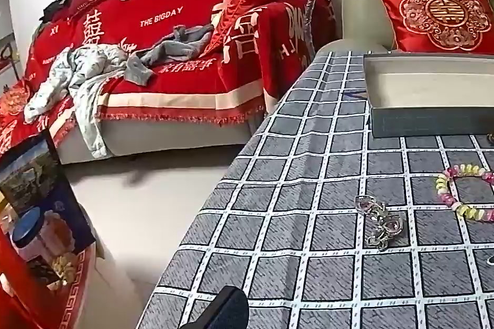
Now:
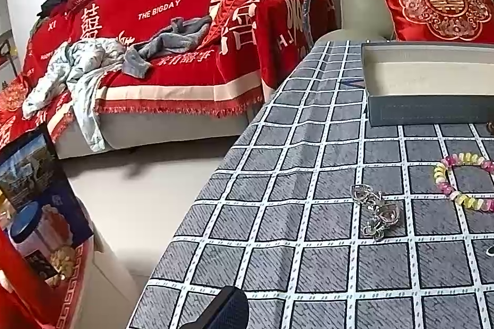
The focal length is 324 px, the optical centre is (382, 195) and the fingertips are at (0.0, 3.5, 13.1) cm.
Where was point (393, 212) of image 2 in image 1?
[396, 223]
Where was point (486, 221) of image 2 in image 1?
[487, 231]
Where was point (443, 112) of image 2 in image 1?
[444, 123]
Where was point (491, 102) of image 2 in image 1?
[491, 113]
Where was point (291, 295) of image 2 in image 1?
[297, 304]
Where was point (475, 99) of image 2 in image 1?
[475, 111]
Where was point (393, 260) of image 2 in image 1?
[396, 269]
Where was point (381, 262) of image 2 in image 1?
[385, 271]
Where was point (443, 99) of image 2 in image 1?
[445, 110]
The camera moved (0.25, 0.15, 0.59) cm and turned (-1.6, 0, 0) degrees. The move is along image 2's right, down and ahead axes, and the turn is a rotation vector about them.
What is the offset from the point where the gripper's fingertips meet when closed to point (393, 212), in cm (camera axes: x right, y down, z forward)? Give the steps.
In image 1: (396, 223)
Lens distortion: small
Without the rotation = (396, 223) rotated by (1.6, 0, 0) degrees = (396, 214)
Shift in x = 396 - 393 = 3 px, too small to triangulate
Depth: about 23.9 cm
Right of the camera = (x - centre x) * depth / focal length = (393 - 382) * 23.9 / 324 = 0.8 cm
Down from the camera = (y - centre y) * depth / focal length = (212 - 195) * 23.9 / 324 = 1.3 cm
From the fingertips = (right, down, depth) - fingertips = (0.8, 1.3, 23.9) - (0.0, 3.5, 13.1) = (0.8, -2.2, 10.8) cm
Between the fingers? no
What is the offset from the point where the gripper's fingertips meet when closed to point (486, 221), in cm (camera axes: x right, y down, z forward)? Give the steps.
In image 1: (487, 231)
Lens distortion: small
Without the rotation = (487, 231) rotated by (1.6, 0, 0) degrees = (487, 222)
Shift in x = 487 - 486 = 1 px, too small to triangulate
Depth: about 23.3 cm
Right of the camera: about 7.8 cm
Down from the camera: about 2.0 cm
From the fingertips = (right, down, depth) - fingertips = (7.8, 2.0, 23.3) - (0.0, 3.5, 13.1) = (7.8, -1.5, 10.2) cm
Between the fingers? no
